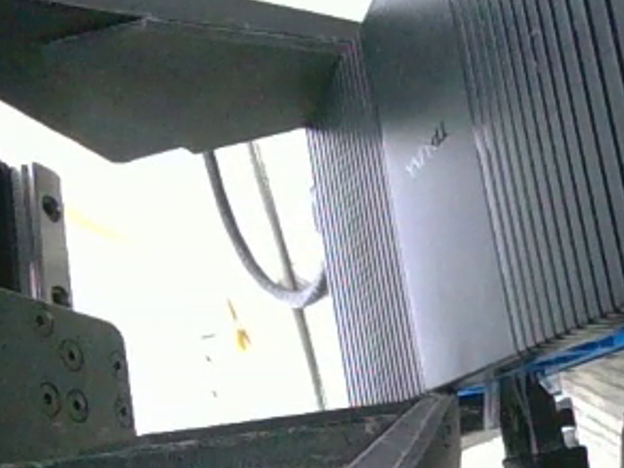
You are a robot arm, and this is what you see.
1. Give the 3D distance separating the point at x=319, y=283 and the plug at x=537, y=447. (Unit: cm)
21.0 centimeters
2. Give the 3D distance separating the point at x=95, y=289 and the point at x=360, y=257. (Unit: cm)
58.1 centimeters
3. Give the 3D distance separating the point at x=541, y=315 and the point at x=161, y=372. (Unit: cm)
66.9 centimeters
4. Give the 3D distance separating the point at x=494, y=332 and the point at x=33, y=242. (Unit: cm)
12.3 centimeters
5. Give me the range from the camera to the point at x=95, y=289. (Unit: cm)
72.9 centimeters
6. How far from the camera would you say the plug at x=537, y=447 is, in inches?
5.2 inches
